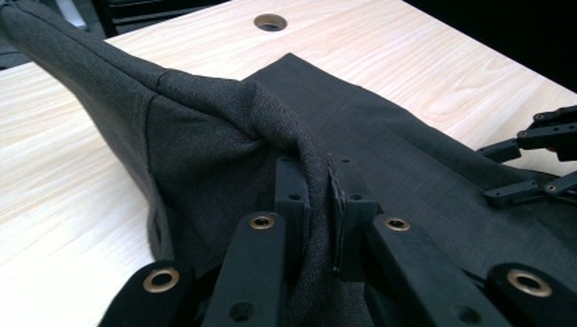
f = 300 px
the spot at pixel 476,51 depth: 17.6 in.
the dark skirt at 421,157 depth: 12.1 in.
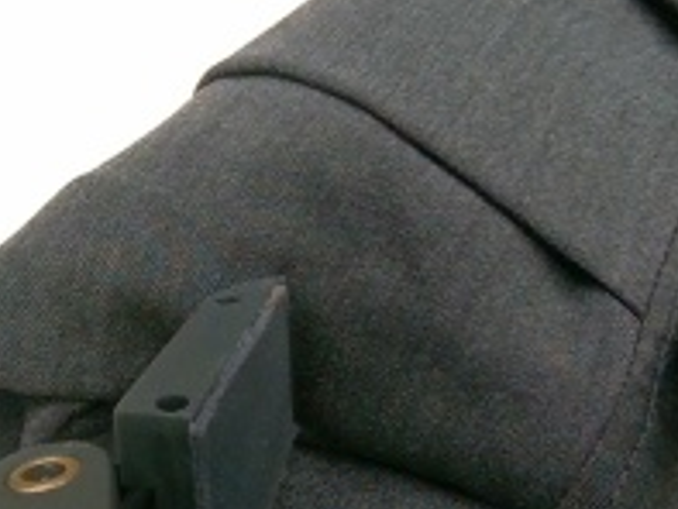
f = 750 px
the spot at pixel 528,483 depth: 3.9 in.
the spot at pixel 428,314 depth: 4.1 in.
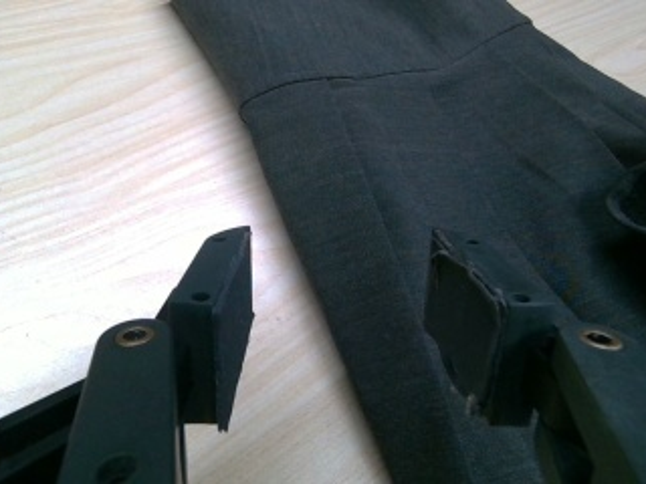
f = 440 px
the skirt at 402,130 depth: 8.7 in.
the spot at pixel 620,265 depth: 8.2 in.
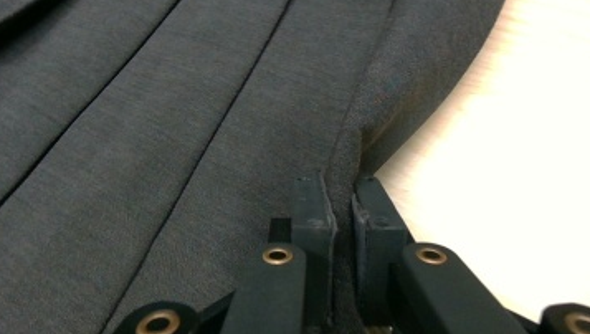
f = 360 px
the skirt at 156,126 depth: 5.7 in.
the spot at pixel 202,159 depth: 5.1 in.
